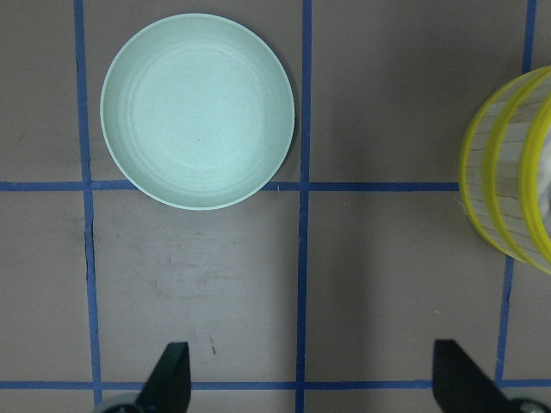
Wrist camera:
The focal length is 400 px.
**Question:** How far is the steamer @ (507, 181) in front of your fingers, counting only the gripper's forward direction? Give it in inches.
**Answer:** 8.1 inches

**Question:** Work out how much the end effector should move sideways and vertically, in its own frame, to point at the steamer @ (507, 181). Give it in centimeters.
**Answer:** 19.5 centimeters right, 6.0 centimeters up

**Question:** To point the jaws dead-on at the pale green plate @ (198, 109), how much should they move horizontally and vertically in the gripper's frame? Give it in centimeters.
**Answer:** 9.9 centimeters left, 13.5 centimeters up

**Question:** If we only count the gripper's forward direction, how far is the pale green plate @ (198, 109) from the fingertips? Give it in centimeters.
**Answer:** 28.9 centimeters

